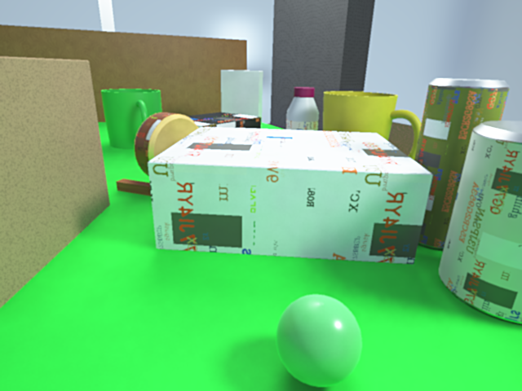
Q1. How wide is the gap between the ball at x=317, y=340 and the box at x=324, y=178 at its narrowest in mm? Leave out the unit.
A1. 85

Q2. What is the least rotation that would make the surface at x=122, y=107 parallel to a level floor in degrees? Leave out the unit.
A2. 89

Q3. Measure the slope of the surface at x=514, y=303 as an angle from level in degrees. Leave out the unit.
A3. 90

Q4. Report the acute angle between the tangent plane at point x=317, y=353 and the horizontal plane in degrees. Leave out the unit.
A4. 63

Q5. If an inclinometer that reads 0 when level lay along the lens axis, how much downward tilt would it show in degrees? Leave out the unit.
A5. 21

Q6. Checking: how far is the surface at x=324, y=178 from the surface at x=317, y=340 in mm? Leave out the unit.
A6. 125

